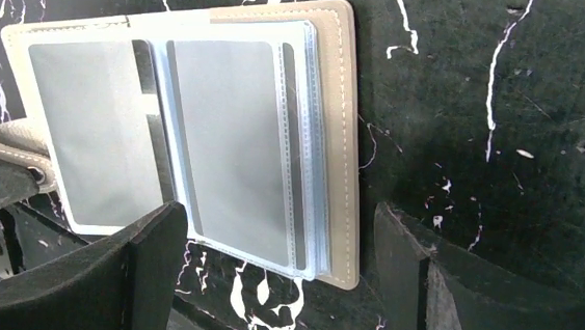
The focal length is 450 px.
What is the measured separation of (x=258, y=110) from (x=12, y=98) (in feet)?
0.656

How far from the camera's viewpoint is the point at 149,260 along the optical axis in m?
0.112

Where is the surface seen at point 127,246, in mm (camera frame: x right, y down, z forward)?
(-37, 18, 102)

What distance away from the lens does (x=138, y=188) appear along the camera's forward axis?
0.669ft

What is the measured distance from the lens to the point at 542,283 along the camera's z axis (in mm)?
138

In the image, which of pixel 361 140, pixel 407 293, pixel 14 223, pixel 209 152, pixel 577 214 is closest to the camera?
pixel 407 293

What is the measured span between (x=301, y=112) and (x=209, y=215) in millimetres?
68

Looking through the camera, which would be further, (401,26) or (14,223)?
(14,223)

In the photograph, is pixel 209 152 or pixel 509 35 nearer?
pixel 509 35

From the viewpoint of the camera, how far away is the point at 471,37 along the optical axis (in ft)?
0.410

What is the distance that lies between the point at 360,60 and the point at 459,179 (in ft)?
0.162

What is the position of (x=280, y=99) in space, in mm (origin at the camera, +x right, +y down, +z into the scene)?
(-4, -23, 156)

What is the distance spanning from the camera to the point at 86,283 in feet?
0.268

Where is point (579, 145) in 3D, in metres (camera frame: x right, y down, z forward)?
(0.078, -0.005, 0.119)

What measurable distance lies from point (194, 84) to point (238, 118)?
0.073 feet

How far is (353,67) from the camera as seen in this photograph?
145mm

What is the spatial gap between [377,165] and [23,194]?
0.520 feet

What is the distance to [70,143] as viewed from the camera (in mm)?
202

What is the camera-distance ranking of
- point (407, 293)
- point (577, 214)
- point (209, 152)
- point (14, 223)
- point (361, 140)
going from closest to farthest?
point (407, 293) → point (577, 214) → point (361, 140) → point (209, 152) → point (14, 223)

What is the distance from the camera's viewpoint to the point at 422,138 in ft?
0.469

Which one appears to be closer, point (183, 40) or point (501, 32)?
point (501, 32)

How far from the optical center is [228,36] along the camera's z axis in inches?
6.19

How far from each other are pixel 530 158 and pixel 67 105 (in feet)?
0.591
